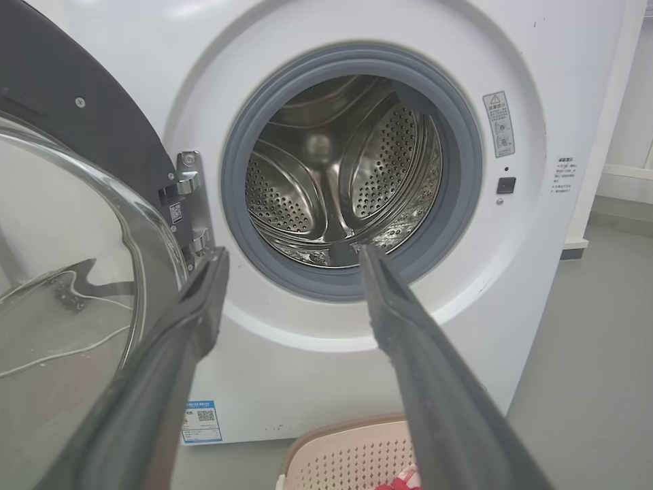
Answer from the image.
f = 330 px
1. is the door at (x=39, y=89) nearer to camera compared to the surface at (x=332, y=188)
Yep
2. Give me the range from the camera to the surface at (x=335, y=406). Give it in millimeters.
592
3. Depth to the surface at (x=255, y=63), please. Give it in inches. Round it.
15
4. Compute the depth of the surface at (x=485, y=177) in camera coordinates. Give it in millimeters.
462
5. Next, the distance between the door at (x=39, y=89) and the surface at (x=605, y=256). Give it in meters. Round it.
1.65
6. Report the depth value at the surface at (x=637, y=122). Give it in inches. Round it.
63
